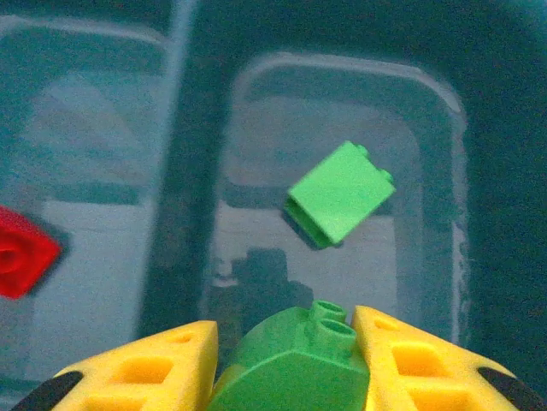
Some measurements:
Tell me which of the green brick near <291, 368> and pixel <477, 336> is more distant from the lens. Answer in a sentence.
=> Seen from the camera, of the green brick near <291, 368> and pixel <477, 336> the further one is pixel <477, 336>.
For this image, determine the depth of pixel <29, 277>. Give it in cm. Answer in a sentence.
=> Looking through the camera, pixel <29, 277> is about 16.8 cm away.
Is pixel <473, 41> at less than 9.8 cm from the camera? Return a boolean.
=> false
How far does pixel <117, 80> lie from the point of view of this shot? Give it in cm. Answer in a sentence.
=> The distance from the camera to pixel <117, 80> is 19.9 cm.
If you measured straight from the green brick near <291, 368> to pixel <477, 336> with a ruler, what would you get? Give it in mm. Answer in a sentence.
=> A straight line from the green brick near <291, 368> to pixel <477, 336> would be 149 mm long.
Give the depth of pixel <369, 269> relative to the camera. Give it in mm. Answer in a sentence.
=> Looking through the camera, pixel <369, 269> is about 180 mm away.
